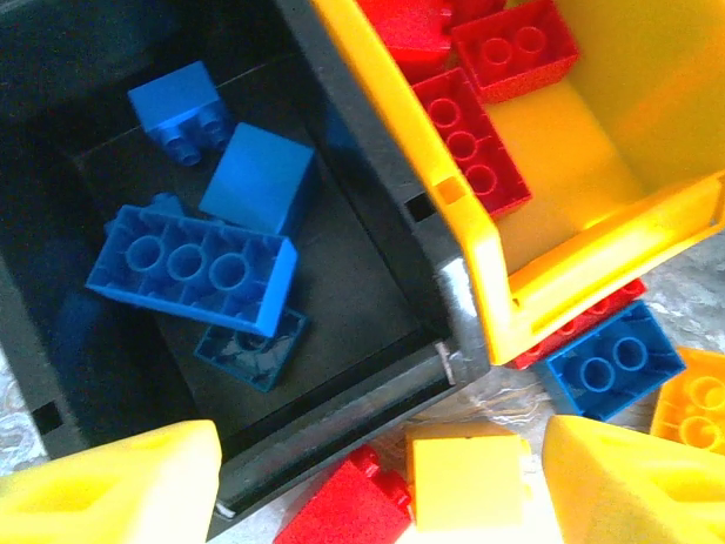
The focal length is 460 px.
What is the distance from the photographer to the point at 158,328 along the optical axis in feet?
0.645

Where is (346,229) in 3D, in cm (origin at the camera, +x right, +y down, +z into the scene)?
(-0.7, -1.9, 20.5)

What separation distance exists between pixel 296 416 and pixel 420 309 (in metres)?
0.061

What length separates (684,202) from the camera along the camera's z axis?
163 mm

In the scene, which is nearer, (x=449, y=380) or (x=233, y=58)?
(x=449, y=380)

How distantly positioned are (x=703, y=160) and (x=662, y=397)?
3.78 inches

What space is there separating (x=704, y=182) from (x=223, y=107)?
18.5 cm

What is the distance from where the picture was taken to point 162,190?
20.7 centimetres

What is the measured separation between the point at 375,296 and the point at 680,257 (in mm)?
142

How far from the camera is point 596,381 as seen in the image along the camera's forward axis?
179 mm

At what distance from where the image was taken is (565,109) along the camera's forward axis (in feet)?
0.698

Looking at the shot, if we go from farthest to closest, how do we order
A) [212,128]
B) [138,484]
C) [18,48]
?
[212,128] → [18,48] → [138,484]

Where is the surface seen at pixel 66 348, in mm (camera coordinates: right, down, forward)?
(-84, 22, 132)

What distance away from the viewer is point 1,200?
0.139 metres

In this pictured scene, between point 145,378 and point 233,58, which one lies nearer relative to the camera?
point 145,378

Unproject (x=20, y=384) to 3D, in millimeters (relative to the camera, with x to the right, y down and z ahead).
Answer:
(-89, 29, 121)

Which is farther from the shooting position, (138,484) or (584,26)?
(584,26)

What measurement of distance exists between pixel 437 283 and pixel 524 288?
44mm

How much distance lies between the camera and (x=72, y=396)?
0.123 meters

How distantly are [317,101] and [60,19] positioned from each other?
87 millimetres

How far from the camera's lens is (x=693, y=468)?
0.068 m

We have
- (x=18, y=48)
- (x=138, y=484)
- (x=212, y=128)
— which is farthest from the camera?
(x=212, y=128)

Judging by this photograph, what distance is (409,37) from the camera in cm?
18.6
